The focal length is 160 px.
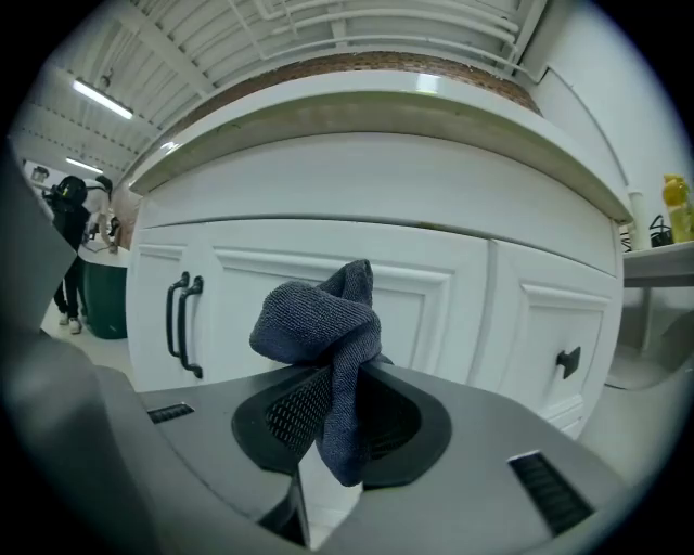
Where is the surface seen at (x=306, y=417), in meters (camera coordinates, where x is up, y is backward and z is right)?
(-0.073, -0.067, -0.020)

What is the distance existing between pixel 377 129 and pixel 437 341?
7.99 inches

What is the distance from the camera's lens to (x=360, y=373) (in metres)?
0.09

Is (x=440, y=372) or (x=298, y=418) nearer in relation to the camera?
(x=298, y=418)

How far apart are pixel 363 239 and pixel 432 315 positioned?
0.266ft

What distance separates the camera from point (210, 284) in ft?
0.50

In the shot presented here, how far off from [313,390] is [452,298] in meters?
0.12

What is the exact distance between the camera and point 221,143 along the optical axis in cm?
14.5

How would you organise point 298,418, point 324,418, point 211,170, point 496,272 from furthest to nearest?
point 211,170 > point 496,272 > point 324,418 > point 298,418

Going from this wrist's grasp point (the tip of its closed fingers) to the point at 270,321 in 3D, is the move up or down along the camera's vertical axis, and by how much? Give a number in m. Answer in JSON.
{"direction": "up", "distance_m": 0.029}

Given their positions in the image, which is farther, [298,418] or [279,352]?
[279,352]

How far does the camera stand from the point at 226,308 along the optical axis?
149 mm

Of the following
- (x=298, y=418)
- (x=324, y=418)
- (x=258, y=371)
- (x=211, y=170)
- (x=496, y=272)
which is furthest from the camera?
(x=211, y=170)

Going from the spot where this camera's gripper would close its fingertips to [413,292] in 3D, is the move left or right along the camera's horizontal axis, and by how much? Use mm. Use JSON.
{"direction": "right", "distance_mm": 59}

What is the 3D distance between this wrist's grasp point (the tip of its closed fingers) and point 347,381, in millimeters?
22

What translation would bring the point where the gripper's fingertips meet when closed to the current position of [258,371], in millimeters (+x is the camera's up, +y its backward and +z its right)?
(-42, -32, -80)

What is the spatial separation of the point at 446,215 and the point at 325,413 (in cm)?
16.9

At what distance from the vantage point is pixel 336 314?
8.9cm

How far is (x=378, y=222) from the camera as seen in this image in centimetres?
12.7

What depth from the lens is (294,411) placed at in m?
0.06

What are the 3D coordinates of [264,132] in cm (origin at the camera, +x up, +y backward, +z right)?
(16.3, -13.9, -9.3)

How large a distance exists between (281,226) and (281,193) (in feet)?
0.11

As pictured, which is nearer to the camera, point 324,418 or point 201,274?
point 324,418

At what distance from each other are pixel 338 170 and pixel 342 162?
0.034 feet

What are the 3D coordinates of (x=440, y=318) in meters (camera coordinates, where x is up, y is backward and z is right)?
(-0.033, -0.115, 0.074)

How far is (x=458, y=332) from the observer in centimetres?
11.1

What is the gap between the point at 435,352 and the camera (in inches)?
4.47
